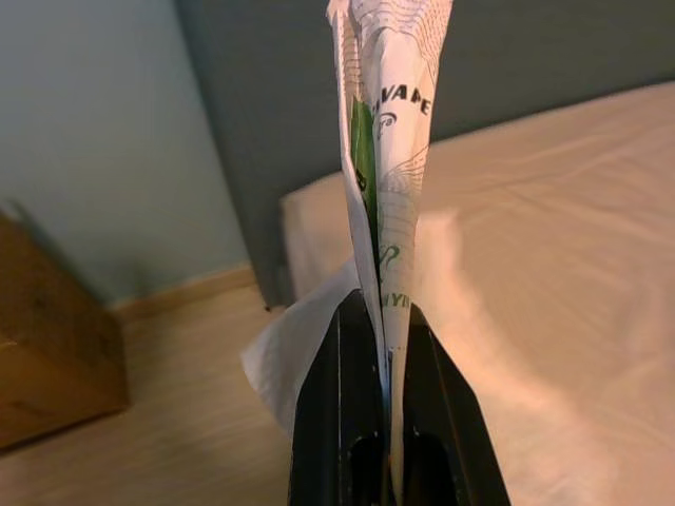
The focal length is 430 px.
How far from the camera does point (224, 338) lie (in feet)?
3.00

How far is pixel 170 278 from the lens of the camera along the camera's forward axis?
886 millimetres

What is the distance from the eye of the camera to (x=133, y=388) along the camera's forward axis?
0.87 metres

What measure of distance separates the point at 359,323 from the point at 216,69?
1.468 feet

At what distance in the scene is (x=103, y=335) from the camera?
0.85 metres

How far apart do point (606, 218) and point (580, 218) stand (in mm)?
29

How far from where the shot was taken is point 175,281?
89.7cm

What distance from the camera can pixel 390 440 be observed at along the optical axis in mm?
68

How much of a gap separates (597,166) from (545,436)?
0.37 metres

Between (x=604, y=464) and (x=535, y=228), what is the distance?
0.811 feet

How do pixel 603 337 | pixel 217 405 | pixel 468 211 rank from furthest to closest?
pixel 217 405, pixel 468 211, pixel 603 337

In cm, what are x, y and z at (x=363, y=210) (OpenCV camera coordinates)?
(0.5, -0.7, 8.3)

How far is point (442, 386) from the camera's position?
0.230ft

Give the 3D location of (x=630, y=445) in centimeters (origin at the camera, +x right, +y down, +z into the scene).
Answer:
(22.5, 15.3, 33.2)

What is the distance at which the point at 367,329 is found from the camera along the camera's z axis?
7.7 cm

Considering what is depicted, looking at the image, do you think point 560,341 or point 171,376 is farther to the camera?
point 171,376

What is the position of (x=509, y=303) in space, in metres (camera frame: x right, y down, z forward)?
(0.170, 0.055, 0.425)

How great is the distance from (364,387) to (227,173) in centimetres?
55.4

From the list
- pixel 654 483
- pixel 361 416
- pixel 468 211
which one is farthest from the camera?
pixel 468 211

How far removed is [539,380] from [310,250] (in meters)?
0.26

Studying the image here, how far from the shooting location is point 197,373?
87.9cm

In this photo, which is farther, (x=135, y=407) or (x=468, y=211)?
(x=135, y=407)

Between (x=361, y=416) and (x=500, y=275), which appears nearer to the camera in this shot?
(x=361, y=416)
